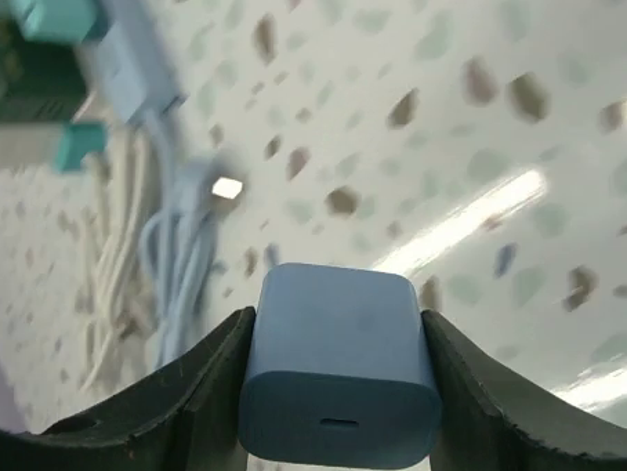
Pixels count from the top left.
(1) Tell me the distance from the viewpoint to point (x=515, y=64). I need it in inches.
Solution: ~8.6 in
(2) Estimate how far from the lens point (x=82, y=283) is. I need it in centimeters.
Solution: ~52.3 cm
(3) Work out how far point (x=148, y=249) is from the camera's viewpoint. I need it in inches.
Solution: ~15.2 in
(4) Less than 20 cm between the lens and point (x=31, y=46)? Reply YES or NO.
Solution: NO
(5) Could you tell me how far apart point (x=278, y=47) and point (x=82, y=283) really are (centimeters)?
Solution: ~33.1 cm
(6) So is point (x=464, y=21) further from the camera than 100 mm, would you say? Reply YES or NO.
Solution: YES
